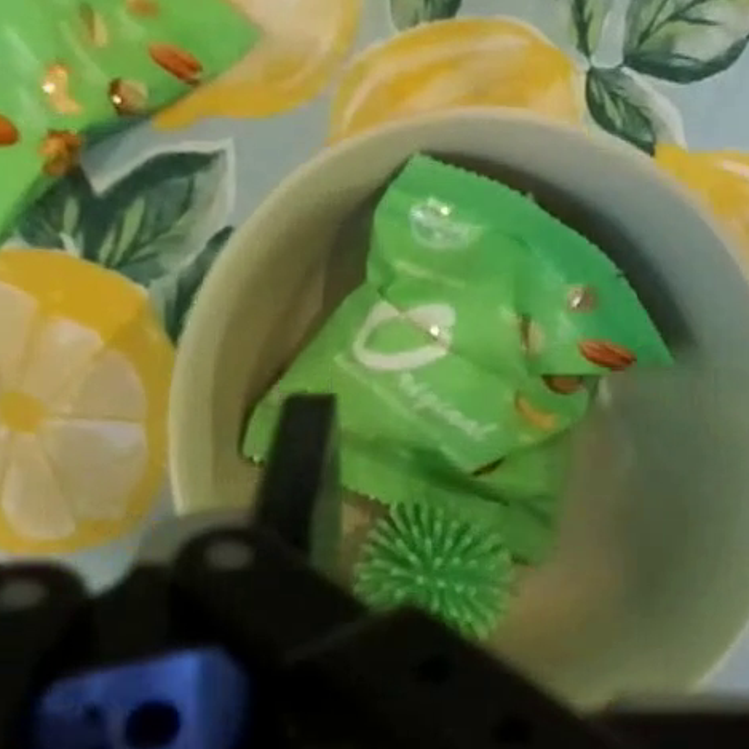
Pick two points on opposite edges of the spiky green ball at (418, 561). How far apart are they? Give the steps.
Real size ≈ 3.7 cm
Edge pixels: (366, 544), (510, 592)
Size in pixels = √((510 - 366)² + (592 - 544)²) = 152 px
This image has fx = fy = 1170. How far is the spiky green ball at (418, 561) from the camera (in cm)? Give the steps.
Distance from the camera = focal length × real size / size in pixels = 1170 × 3.7 / 152 = 28.5 cm
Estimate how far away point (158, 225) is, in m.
0.305
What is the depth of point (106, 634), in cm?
11.1
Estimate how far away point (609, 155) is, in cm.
27.4
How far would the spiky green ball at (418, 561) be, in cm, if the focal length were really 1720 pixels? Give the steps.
Distance from the camera = focal length × real size / size in pixels = 1720 × 3.7 / 152 = 41.9 cm
